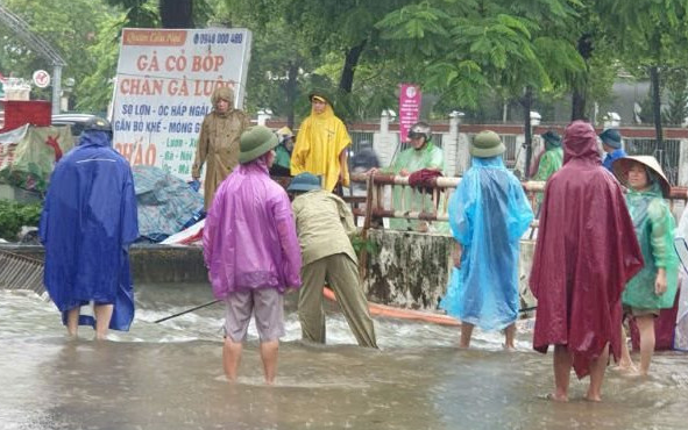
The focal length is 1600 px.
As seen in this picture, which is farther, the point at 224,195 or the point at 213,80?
the point at 213,80

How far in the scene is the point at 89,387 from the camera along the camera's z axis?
359 inches

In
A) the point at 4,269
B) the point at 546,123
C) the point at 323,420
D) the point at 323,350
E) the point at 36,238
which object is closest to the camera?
the point at 323,420

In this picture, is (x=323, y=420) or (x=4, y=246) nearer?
(x=323, y=420)

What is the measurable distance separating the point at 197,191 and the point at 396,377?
8.69 meters

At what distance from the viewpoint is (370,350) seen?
37.8 ft

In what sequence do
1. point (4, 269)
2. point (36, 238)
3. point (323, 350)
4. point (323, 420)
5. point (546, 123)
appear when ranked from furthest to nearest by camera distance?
point (546, 123)
point (36, 238)
point (4, 269)
point (323, 350)
point (323, 420)

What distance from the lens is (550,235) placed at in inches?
365

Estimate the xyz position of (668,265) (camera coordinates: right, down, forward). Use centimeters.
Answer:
(213, 33, 1045)

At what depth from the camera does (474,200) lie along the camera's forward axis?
1213 centimetres

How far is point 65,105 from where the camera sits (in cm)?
7160

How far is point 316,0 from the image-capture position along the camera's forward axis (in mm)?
21107

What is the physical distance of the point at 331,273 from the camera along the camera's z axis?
36.8 ft

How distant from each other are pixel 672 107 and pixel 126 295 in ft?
149

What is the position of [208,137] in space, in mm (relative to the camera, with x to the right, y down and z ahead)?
(-1411, -810, 16816)

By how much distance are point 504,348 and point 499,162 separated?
58.8 inches

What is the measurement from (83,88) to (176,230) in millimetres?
57815

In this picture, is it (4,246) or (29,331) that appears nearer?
(29,331)

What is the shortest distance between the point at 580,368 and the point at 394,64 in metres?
12.7

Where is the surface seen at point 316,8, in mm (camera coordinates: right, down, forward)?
(-370, -2737, 21248)

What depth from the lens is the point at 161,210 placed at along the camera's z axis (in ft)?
58.7

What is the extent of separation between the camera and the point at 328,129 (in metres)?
16.7

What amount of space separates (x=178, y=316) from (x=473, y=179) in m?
3.26
